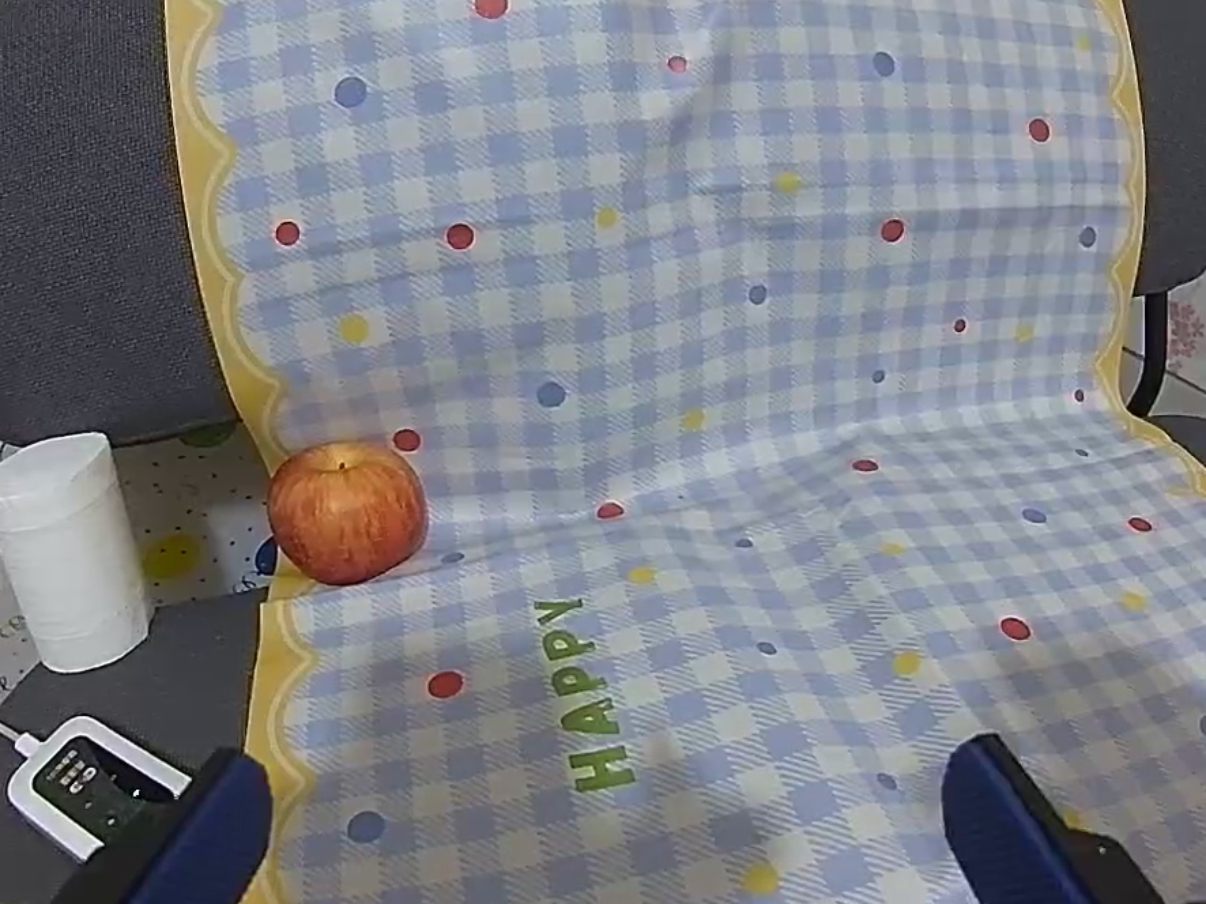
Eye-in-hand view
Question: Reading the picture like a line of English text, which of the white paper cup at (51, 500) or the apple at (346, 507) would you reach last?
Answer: The apple

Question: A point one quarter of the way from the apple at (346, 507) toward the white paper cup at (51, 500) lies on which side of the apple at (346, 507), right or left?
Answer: Left

